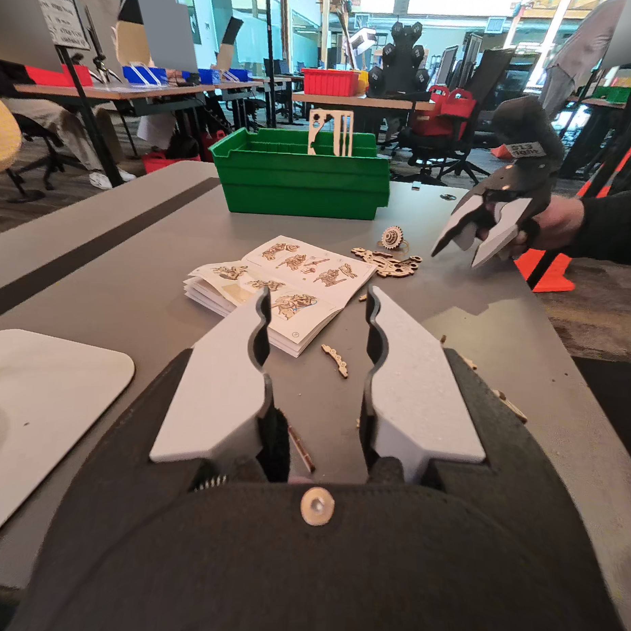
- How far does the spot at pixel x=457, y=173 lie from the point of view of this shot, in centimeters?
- About 308.5 cm.
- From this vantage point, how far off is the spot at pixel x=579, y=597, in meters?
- About 0.042 m.
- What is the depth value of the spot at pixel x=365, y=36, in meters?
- About 2.760 m.
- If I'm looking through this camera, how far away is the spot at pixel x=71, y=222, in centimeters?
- About 45.2 cm.
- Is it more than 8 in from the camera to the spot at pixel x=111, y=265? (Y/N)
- Y.
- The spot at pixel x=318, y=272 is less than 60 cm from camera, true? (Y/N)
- Y.
